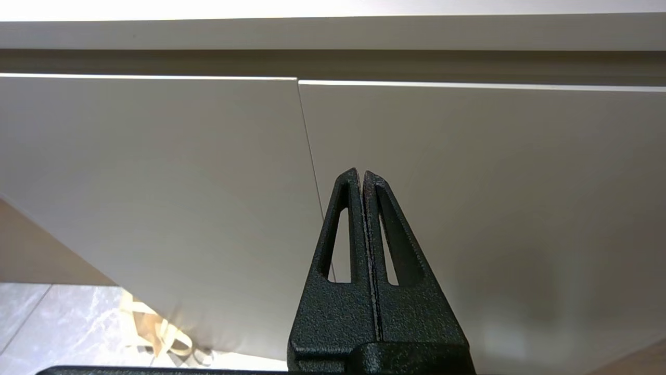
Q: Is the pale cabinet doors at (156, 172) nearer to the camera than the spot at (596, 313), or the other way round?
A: The pale cabinet doors at (156, 172) is closer.
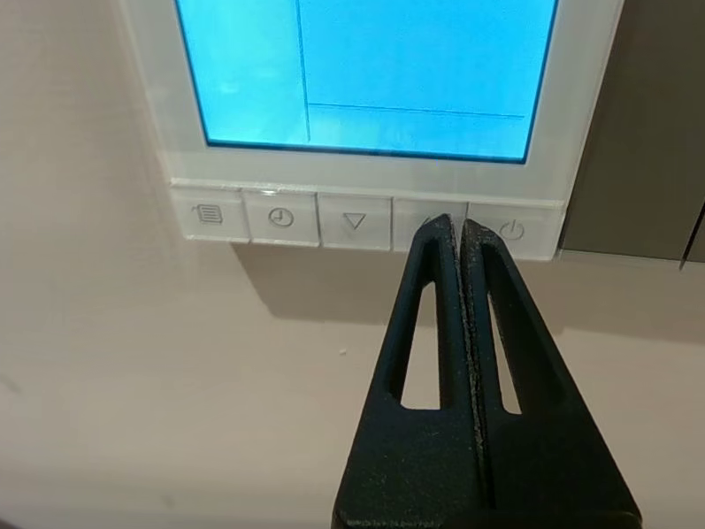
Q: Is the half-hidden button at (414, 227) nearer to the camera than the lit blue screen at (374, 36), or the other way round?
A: The lit blue screen is closer.
